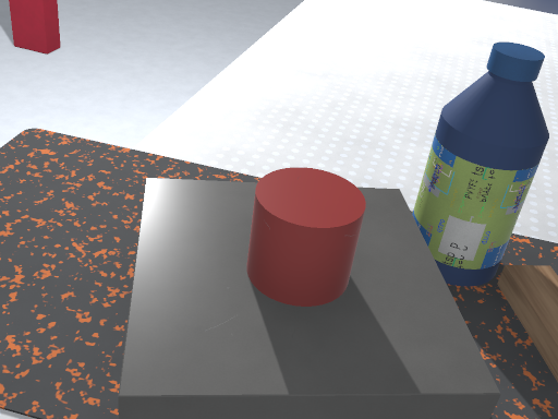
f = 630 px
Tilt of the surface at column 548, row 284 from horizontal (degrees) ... 0
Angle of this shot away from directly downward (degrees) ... 57
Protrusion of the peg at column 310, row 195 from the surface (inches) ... 2
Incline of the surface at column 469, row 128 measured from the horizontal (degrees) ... 56
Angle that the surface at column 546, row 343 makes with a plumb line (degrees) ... 0
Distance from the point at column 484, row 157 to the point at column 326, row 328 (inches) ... 6
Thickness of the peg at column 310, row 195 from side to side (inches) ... 2
